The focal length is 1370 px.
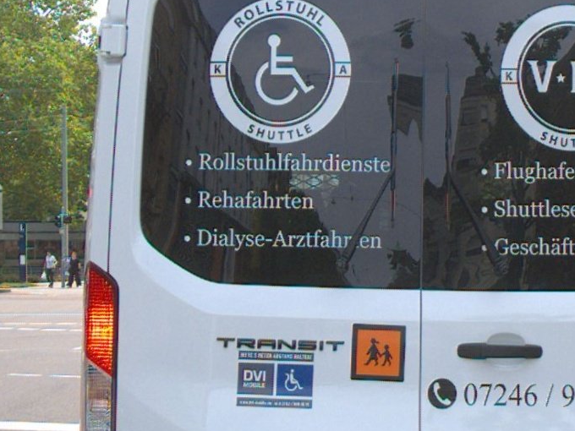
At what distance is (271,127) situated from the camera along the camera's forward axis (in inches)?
152

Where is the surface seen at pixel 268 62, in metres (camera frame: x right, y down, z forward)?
(-0.05, -0.39, 3.67)

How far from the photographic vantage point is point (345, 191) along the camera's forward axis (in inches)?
155

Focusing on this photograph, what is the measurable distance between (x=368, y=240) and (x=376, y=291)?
5.8 inches

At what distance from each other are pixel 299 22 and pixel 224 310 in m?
0.78

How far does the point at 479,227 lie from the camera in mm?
3784

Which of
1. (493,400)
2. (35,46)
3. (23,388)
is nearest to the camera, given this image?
(493,400)

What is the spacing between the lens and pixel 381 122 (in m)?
3.86

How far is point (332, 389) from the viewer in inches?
144

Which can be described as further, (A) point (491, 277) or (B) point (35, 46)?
(B) point (35, 46)

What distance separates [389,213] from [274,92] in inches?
17.8

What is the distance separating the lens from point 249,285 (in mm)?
3840

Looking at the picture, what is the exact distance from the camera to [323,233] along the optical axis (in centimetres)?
371

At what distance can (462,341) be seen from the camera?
3713 mm

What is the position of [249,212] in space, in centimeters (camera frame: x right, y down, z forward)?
(-11, -1, 388)

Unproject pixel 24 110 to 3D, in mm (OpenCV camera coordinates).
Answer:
(-14711, -5650, 78191)

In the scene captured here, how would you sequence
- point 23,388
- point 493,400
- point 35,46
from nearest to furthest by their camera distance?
1. point 493,400
2. point 23,388
3. point 35,46

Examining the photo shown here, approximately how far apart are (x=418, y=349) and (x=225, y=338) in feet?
1.74

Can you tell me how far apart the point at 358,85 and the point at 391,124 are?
0.14m

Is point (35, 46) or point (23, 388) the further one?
point (35, 46)

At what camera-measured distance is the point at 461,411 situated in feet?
12.2

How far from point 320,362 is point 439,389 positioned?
1.10 ft

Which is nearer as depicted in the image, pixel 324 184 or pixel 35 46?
pixel 324 184
